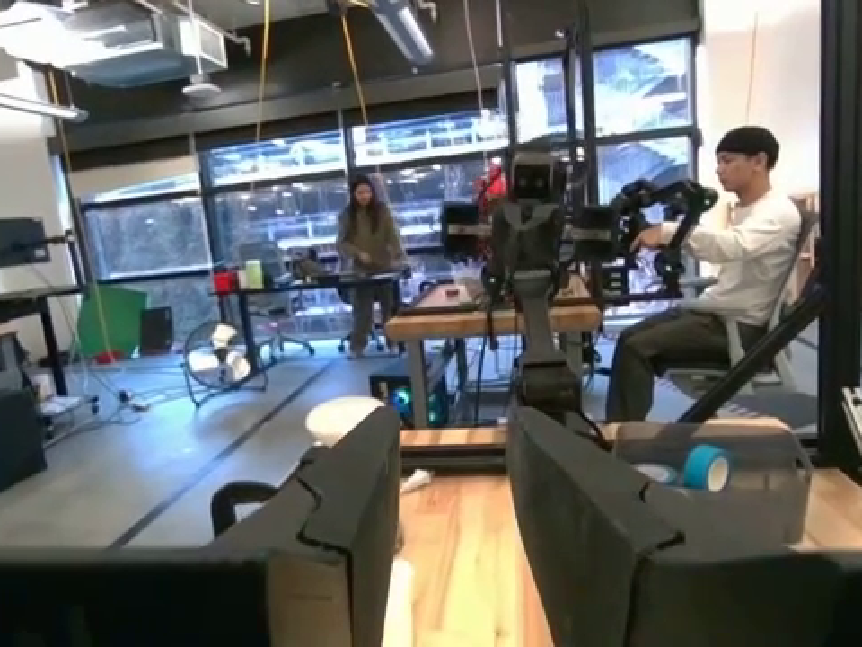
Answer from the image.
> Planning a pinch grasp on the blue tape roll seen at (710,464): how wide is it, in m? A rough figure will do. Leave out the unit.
0.05
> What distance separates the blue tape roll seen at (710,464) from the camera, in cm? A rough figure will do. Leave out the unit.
66
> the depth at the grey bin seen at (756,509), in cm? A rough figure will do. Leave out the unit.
60
